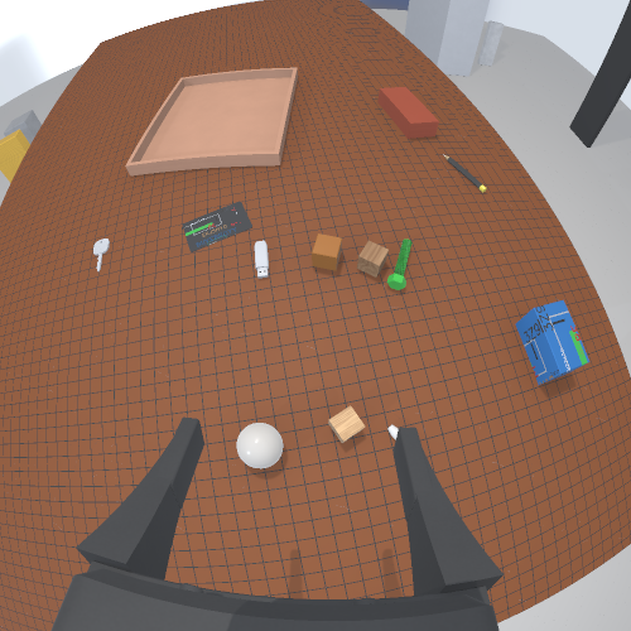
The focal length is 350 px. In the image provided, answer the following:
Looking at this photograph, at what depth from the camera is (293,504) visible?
298mm

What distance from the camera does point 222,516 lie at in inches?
11.48

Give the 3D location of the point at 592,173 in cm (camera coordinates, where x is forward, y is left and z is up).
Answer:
(189.3, -205.5, 107.6)

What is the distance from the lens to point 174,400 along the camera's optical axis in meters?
0.34

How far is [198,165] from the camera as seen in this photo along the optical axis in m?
0.48

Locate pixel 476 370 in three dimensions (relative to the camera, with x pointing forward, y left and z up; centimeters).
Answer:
(35.1, -17.5, -5.9)

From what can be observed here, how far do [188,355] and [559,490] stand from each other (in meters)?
0.44

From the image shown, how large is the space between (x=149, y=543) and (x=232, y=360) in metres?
0.29

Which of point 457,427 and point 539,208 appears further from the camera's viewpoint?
point 539,208

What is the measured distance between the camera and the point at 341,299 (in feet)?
1.28

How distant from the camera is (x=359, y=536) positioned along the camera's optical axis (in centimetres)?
28.3

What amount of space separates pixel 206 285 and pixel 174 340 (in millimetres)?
74

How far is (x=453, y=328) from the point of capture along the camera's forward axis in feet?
1.22

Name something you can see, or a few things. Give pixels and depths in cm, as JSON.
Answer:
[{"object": "ball", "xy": [259, 446], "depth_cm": 28.3}, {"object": "plug", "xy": [261, 259], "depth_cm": 40.4}, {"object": "block", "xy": [326, 251], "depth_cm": 38.2}, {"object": "box", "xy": [552, 341], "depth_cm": 31.5}, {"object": "cube", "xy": [346, 424], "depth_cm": 30.8}, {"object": "bolt", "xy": [400, 266], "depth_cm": 39.0}]

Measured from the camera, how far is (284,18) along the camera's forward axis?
818 millimetres

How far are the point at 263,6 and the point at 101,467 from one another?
4.575ft

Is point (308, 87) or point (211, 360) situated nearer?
point (211, 360)

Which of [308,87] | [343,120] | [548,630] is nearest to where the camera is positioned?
[343,120]
